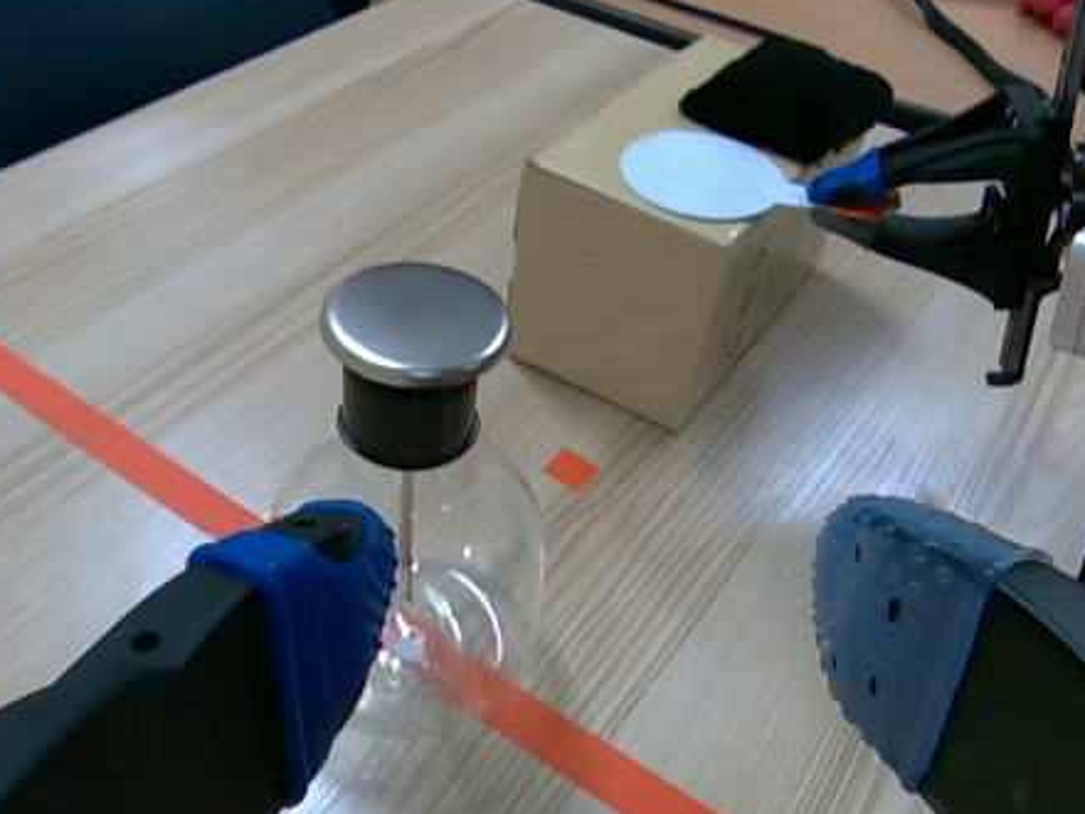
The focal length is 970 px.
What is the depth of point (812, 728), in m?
0.356
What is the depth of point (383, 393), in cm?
25.1
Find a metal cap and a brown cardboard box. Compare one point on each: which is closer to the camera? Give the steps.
Metal cap: pixel (408, 324), depth ≈ 24.9 cm
Brown cardboard box: pixel (637, 304), depth ≈ 41.9 cm
Depths: 24.9 < 41.9
Closer to the camera: metal cap
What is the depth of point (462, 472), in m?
0.284
